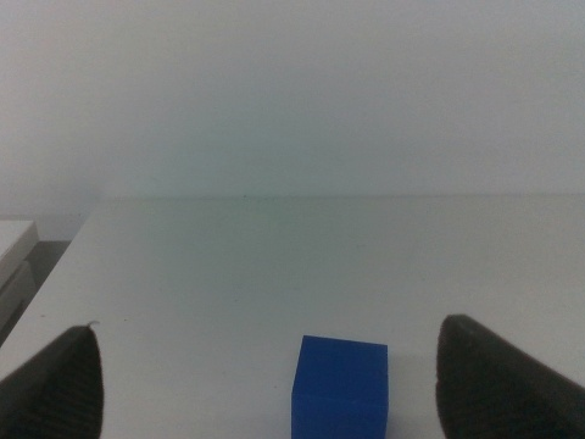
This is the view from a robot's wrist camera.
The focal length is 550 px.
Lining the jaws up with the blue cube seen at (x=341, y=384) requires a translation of 45mm to the right and 116mm down.
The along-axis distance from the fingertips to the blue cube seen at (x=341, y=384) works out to 144mm.
